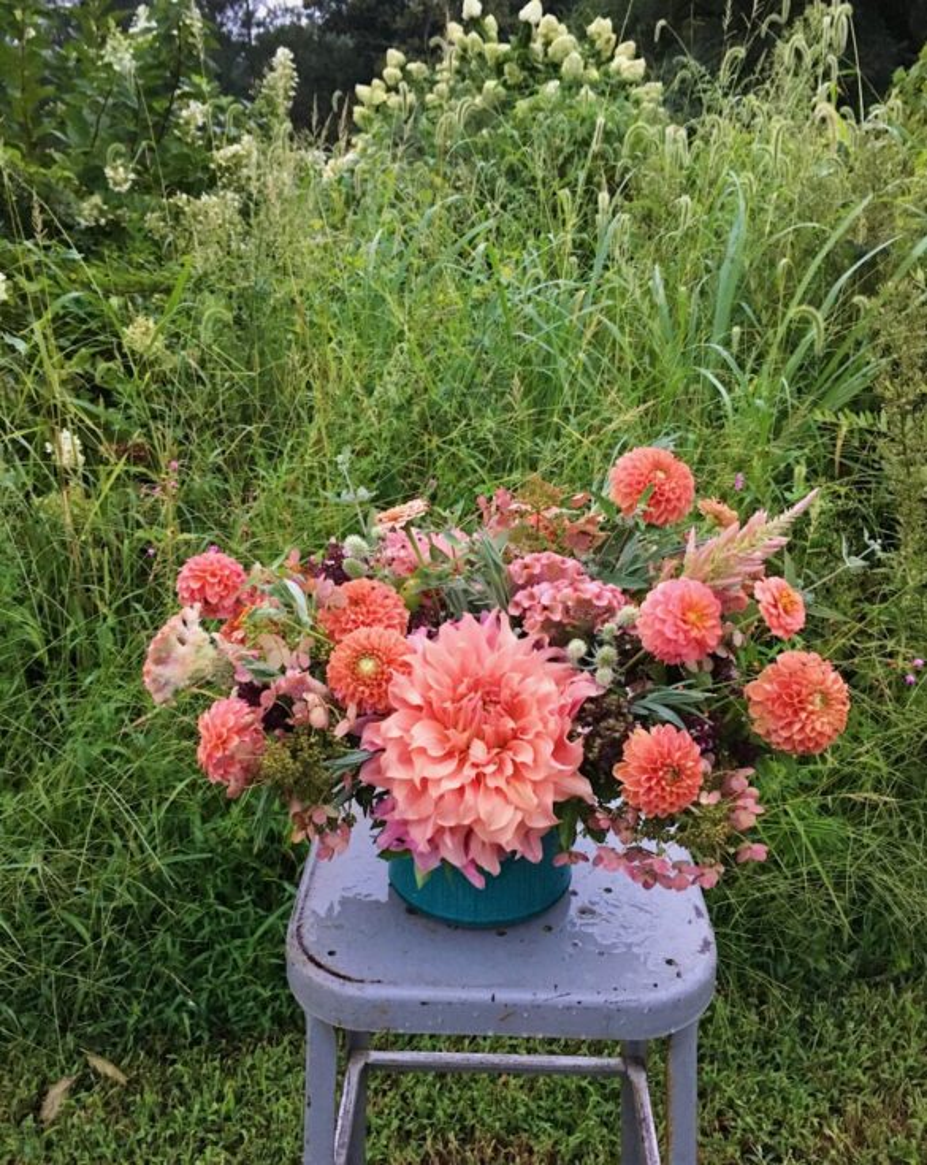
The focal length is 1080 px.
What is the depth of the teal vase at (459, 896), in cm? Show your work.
Edge pixels: (392, 890), (570, 867)
True size ~ 17.2 cm
Size in the image = sqrt((570 - 392)**2 + (890 - 867)**2) = 179 px
Distance = focal length * true size / size in the image = 1080 * 17.2 / 179 = 103.8 cm
